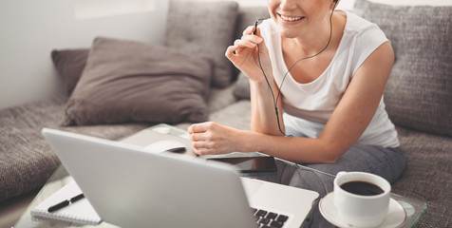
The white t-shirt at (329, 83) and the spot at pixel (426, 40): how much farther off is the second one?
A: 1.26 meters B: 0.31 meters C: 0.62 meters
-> B
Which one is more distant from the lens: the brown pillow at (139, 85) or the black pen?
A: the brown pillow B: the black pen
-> A
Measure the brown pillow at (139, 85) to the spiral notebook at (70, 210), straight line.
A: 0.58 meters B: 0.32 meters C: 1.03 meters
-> C
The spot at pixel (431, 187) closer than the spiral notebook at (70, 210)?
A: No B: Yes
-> A
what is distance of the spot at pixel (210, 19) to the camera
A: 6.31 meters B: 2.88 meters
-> B
